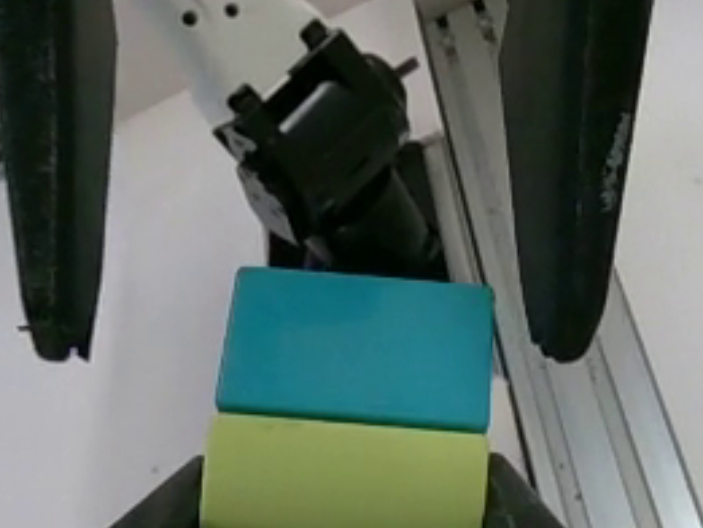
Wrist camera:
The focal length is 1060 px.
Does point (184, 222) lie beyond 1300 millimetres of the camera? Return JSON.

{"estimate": false}

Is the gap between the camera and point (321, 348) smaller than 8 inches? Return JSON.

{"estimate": true}

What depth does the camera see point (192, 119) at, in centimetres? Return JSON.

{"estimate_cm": 83.9}

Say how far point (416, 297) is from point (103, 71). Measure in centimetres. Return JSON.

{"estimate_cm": 4.9}

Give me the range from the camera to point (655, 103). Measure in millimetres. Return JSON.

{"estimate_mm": 605}

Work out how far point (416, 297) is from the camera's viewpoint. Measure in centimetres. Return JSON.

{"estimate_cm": 12.9}

